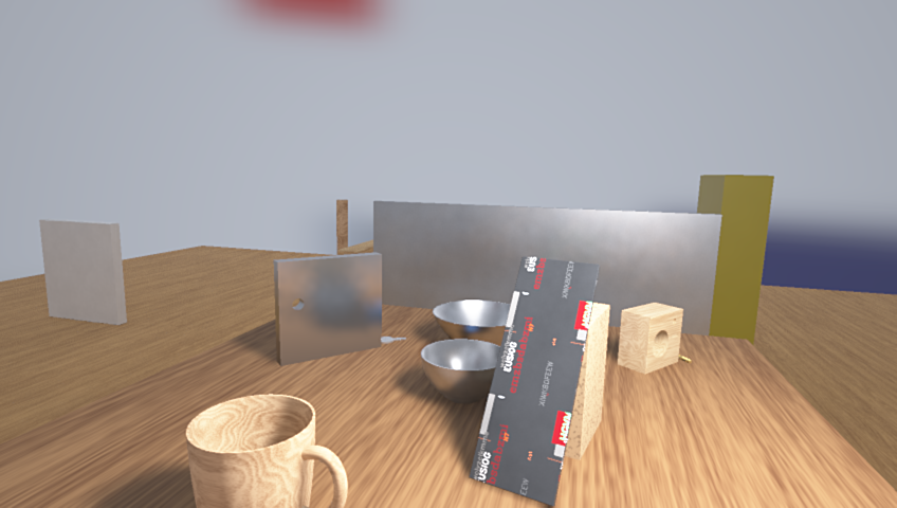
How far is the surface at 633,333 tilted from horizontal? 90 deg
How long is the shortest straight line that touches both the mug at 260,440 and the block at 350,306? 300 millimetres
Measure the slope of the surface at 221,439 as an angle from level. 86 deg
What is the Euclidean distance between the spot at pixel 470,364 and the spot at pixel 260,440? 317 millimetres
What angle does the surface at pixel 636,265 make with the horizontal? 90 deg
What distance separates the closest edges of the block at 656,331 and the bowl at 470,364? 214 millimetres
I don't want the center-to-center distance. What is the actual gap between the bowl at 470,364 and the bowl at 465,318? 65 millimetres
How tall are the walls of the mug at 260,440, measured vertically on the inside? 85 millimetres
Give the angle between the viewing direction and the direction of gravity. 81 deg
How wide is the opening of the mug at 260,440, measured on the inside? 89 millimetres
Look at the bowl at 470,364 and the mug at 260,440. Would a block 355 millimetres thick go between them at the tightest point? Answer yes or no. no
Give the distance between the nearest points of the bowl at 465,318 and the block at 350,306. 84 millimetres
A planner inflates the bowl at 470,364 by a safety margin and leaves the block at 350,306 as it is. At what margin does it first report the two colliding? 164 millimetres
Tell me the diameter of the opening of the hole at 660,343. 43 millimetres
